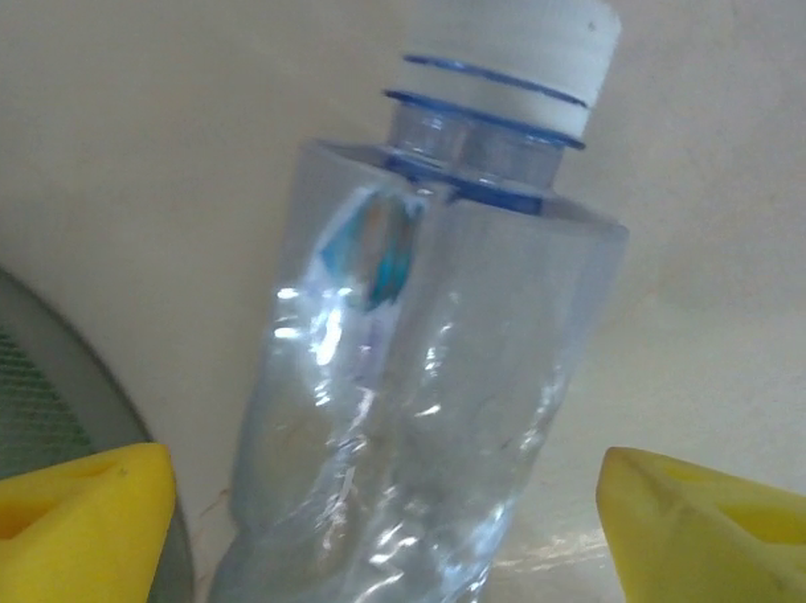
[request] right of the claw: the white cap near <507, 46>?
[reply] Yes
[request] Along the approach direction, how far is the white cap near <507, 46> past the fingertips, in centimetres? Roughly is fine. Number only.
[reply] 1
